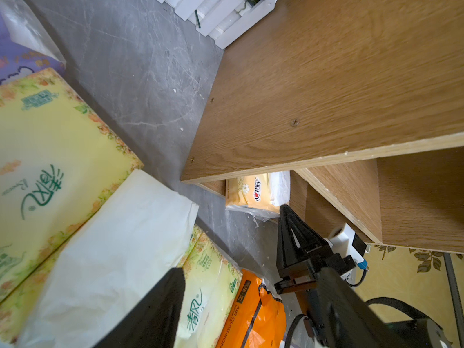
sideways offset of the orange pack from fingertips ... Right by 9 millimetres.
